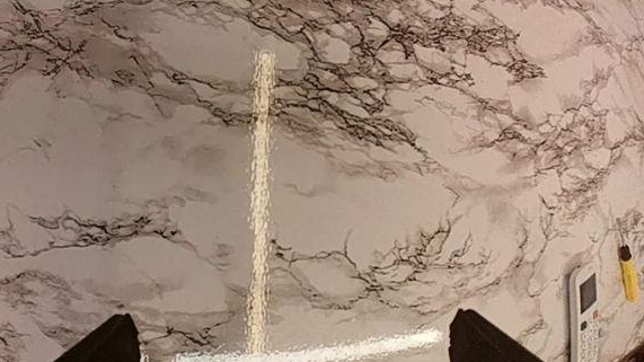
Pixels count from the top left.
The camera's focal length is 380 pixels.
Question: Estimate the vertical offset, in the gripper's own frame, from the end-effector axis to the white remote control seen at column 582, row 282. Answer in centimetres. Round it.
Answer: down 17cm

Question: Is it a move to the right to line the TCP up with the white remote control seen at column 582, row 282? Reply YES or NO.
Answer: YES

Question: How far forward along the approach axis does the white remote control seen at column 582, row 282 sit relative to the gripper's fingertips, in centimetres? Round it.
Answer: 16cm

